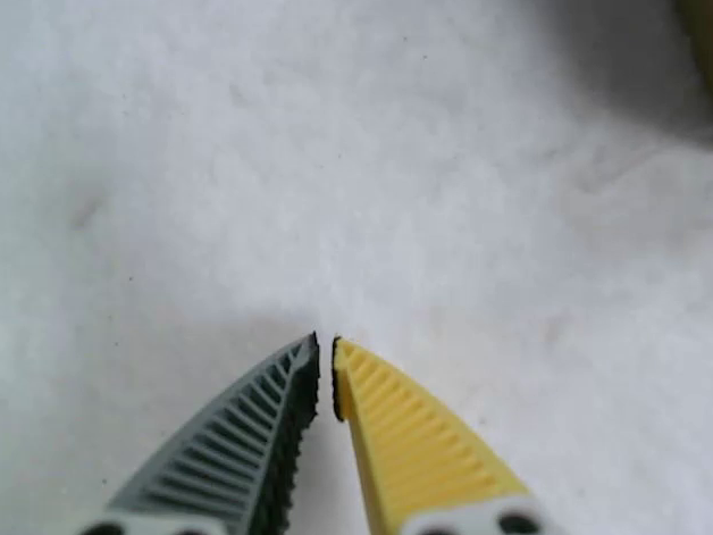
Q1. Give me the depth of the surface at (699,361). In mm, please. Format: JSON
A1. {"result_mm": 131}

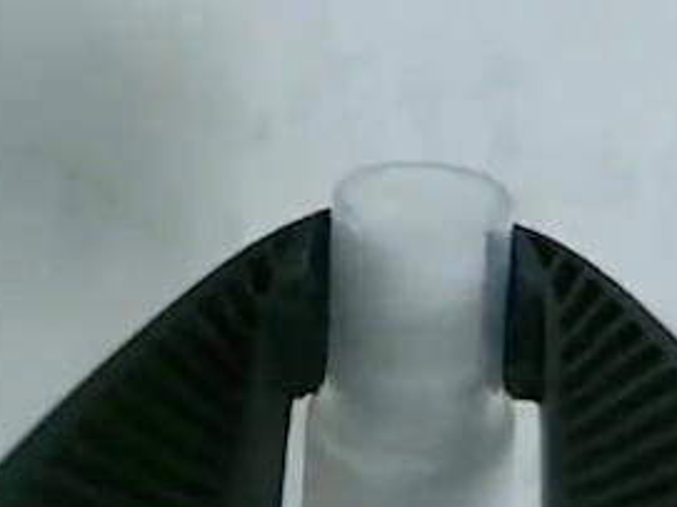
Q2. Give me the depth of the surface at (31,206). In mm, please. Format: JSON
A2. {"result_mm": 174}

